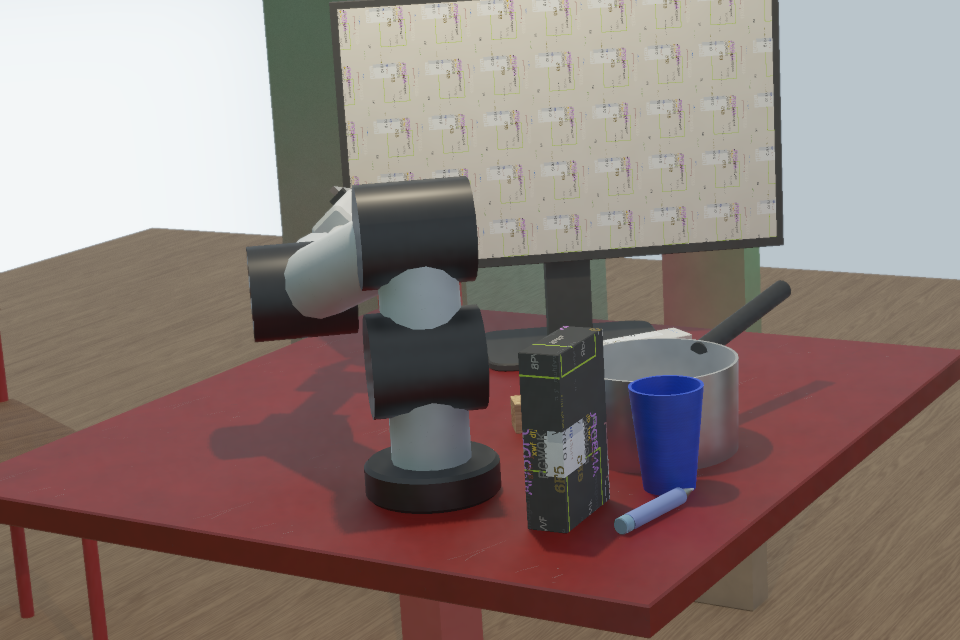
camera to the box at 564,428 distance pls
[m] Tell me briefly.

About 1.7 meters from the camera.

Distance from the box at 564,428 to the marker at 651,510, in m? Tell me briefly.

My estimate is 0.1 meters.

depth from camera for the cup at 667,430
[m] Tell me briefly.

I'd say 1.8 meters.

